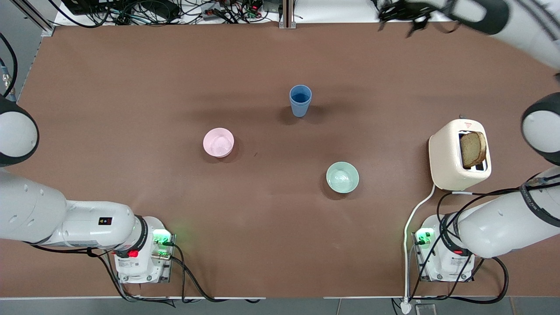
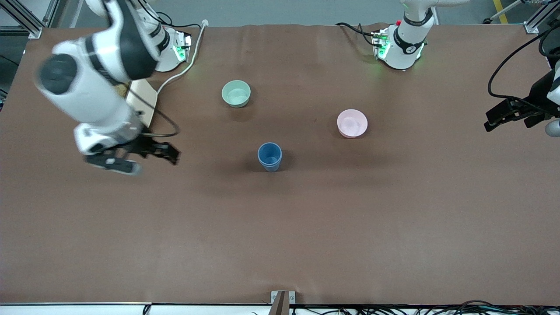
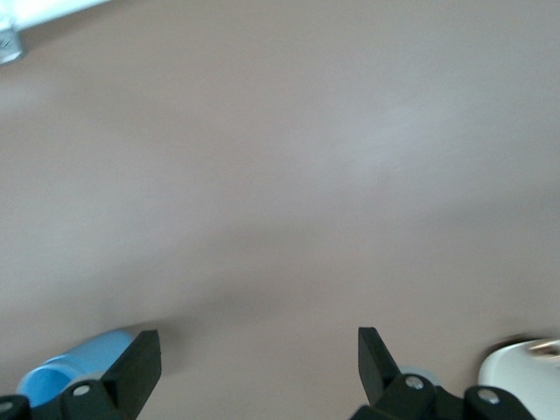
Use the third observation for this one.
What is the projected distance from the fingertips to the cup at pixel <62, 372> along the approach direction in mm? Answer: 231mm.
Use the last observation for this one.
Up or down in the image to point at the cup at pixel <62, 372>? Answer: Down.
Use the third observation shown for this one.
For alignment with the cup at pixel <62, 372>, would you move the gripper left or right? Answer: Left.
